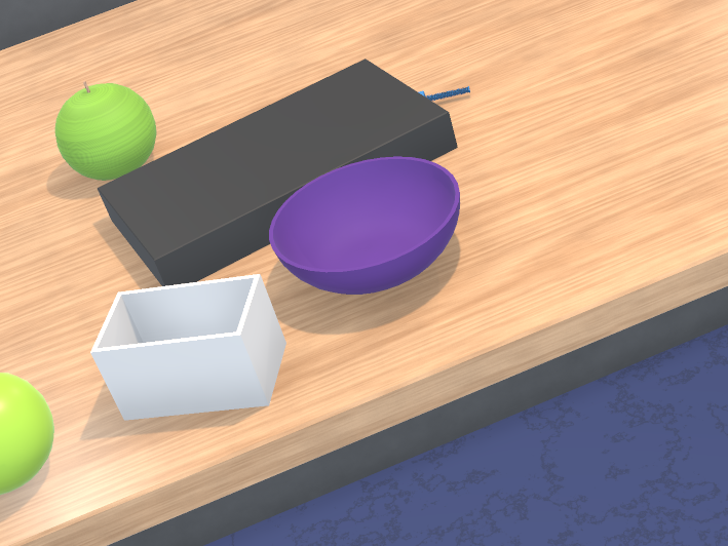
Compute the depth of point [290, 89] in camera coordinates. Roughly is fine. Around 1151 millimeters.
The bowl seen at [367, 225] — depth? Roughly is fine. The bowl seen at [367, 225] sits about 928 millimeters away.
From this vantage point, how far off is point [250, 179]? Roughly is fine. Somewhere near 972 millimeters.
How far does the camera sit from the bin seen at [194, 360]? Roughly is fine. Roughly 790 millimeters from the viewpoint.
